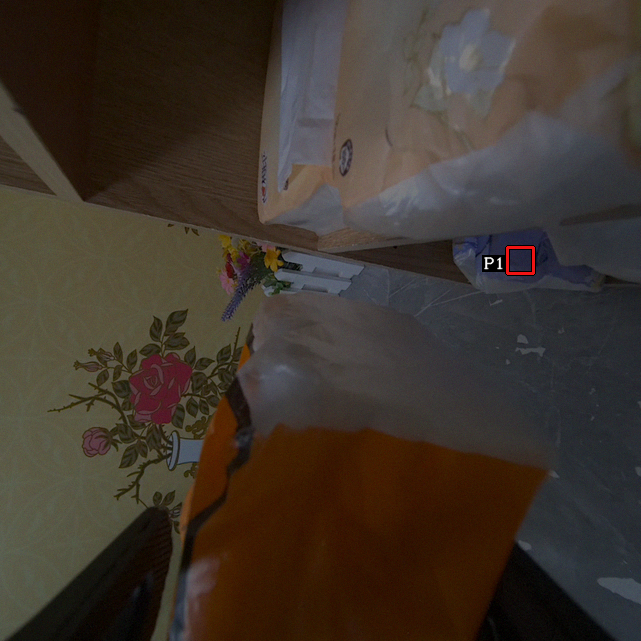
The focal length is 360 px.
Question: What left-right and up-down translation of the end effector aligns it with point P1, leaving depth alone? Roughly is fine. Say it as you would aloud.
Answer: right fourteen centimetres; up two centimetres

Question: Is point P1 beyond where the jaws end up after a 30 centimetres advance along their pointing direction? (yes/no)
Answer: no

